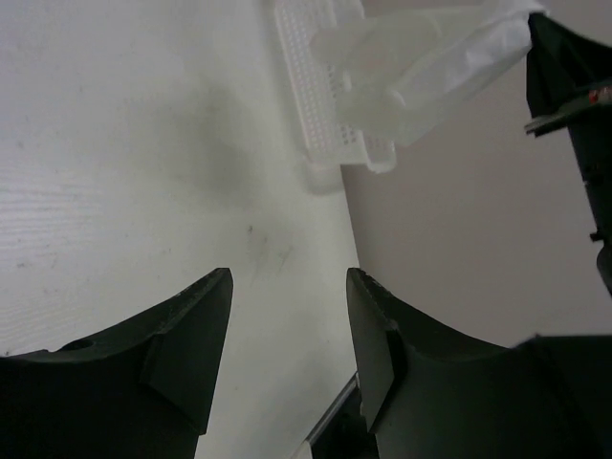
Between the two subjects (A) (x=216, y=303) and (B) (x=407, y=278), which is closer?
(A) (x=216, y=303)

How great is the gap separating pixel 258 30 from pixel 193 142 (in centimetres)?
28.0

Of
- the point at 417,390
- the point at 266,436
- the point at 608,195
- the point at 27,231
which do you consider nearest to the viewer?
the point at 417,390

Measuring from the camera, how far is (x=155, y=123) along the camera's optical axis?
0.330 metres

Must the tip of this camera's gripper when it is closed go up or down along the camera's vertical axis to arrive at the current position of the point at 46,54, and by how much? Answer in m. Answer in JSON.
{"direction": "up", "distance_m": 0.139}

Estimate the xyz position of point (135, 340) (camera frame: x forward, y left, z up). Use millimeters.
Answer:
(76, 34, -22)

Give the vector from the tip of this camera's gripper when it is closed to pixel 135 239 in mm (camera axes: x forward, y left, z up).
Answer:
(140, 123, 13)

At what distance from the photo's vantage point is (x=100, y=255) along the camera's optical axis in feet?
0.857

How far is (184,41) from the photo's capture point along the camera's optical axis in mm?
386

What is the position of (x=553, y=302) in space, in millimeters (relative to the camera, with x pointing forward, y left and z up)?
(672, -463, -123)

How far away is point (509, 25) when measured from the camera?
1.002 feet

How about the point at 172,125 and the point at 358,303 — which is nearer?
the point at 358,303

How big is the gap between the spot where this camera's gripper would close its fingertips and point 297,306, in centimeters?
37.0

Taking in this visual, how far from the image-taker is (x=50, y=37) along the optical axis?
0.255 metres

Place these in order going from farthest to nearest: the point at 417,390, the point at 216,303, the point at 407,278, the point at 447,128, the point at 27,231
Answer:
1. the point at 407,278
2. the point at 447,128
3. the point at 27,231
4. the point at 216,303
5. the point at 417,390

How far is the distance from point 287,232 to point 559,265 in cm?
51.0

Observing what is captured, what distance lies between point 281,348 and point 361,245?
41.9 centimetres

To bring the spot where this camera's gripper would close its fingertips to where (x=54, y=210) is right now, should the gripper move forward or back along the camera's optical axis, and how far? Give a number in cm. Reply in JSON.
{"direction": "forward", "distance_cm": 8.7}

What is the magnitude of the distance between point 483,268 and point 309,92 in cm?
46.8

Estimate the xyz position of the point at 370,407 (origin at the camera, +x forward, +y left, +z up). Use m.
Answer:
(0.104, -0.020, -0.048)

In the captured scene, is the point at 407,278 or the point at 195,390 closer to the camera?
the point at 195,390

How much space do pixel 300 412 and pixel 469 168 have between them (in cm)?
54.5

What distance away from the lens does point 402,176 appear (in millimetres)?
778

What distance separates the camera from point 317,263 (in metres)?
0.593

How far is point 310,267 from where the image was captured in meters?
0.568

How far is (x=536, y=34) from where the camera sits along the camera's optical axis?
31.1 centimetres

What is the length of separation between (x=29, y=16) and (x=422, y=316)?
307 millimetres
